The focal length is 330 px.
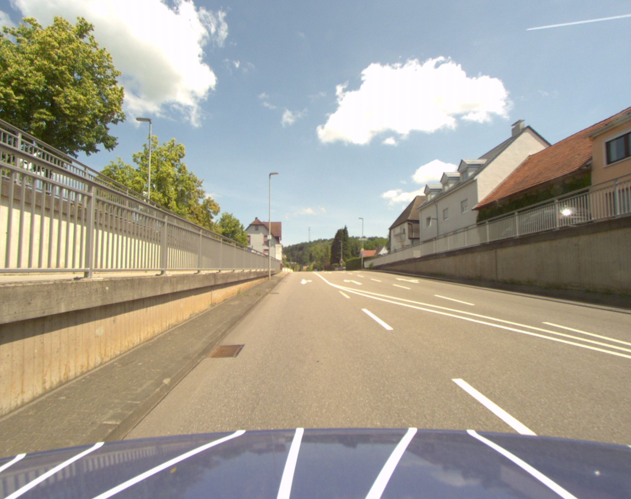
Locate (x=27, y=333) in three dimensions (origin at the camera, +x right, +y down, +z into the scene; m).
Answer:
(-2.77, 0.80, 3.04)

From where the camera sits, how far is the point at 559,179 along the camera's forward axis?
2178cm

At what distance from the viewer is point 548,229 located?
13.9 meters

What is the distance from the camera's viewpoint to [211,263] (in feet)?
33.8

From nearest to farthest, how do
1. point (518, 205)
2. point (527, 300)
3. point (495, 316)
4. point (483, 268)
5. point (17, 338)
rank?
point (17, 338) < point (495, 316) < point (527, 300) < point (483, 268) < point (518, 205)

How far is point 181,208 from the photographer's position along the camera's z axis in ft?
88.1

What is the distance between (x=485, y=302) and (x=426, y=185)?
110ft

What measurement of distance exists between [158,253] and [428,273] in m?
23.4

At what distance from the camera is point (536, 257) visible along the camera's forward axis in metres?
14.5

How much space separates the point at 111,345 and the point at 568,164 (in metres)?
27.7

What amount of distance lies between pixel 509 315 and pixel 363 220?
4500 cm

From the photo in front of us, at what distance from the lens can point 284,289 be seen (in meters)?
19.0

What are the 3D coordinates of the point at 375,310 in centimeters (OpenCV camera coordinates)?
(185, 196, 1063)

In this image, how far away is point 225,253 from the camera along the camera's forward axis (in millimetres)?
12103

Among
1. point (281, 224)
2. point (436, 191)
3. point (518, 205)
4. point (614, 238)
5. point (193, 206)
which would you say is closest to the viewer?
point (614, 238)

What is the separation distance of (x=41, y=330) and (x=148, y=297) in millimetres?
2341

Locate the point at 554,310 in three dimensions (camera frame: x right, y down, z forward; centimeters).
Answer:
(695, 180, 1002)

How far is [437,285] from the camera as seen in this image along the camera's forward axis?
62.7 feet

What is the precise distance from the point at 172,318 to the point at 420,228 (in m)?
41.7

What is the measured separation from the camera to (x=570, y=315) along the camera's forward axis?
30.2 feet

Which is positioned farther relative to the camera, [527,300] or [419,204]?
[419,204]

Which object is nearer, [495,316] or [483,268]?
[495,316]
